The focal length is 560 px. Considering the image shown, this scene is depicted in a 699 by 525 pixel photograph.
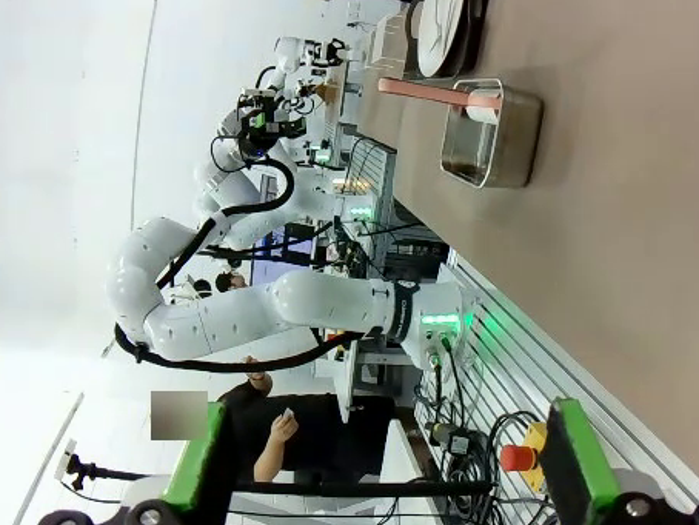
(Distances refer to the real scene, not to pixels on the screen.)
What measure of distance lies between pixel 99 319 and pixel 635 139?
15.663 ft

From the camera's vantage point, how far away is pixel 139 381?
431.6 centimetres

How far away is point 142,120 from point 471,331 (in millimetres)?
3771

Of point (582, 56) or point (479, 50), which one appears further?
point (479, 50)

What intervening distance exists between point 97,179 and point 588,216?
4.37m

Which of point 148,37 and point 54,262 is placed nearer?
point 148,37

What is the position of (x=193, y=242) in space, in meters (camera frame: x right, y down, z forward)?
(-0.351, -0.045, 1.219)

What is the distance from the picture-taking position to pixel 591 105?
1.605 ft

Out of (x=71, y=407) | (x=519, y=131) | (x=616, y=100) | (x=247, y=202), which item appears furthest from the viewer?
(x=71, y=407)

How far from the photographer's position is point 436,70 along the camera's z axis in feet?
3.09

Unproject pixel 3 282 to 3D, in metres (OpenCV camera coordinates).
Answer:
(-3.057, 0.167, 4.269)

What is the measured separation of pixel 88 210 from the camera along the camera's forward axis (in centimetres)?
423.0

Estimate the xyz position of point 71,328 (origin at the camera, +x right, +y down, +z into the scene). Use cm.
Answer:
(-245.0, 56.9, 447.1)

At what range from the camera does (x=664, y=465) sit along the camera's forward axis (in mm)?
512

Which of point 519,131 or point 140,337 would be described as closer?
point 519,131

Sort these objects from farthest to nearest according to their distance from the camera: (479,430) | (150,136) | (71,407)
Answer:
1. (150,136)
2. (71,407)
3. (479,430)

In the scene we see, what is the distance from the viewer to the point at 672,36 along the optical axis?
37.0 centimetres

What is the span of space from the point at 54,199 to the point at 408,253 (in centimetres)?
338.6

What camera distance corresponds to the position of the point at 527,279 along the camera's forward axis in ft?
1.95

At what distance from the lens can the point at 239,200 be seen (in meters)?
1.29

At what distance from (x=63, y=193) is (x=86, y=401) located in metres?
1.67

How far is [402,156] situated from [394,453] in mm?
782

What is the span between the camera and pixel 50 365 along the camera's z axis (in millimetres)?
4225
